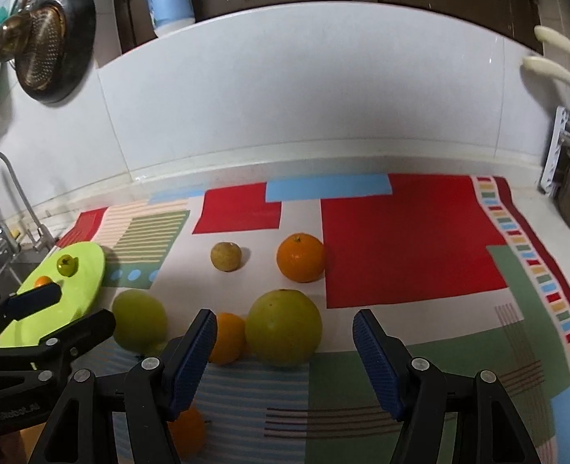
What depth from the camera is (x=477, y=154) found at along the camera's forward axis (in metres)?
0.289

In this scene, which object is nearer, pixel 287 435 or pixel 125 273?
pixel 287 435

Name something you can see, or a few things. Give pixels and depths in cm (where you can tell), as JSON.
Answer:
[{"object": "hanging pan", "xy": [50, 51]}, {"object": "small brownish fruit", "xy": [226, 255], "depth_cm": 22.4}, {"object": "yellow-green apple", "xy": [283, 326], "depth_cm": 13.5}]

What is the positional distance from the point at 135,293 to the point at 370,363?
167 millimetres

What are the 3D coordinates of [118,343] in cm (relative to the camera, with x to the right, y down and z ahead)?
(-12.6, 8.2, 14.9)

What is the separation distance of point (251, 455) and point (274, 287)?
13.6 cm

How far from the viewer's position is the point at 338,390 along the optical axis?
0.135 m

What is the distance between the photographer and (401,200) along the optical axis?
276 mm

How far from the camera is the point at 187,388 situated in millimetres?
70

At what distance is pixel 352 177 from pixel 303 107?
11.0cm

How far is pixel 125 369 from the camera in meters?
0.154

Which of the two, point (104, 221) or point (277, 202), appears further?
point (104, 221)

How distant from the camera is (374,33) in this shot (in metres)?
0.220

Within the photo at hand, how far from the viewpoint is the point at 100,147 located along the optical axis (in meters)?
0.330

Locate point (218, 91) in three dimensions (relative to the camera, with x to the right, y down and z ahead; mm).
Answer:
(-84, -181, 283)

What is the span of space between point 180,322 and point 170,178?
0.776 ft

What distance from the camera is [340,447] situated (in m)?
0.104

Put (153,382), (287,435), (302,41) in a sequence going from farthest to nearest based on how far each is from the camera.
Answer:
(302,41)
(287,435)
(153,382)
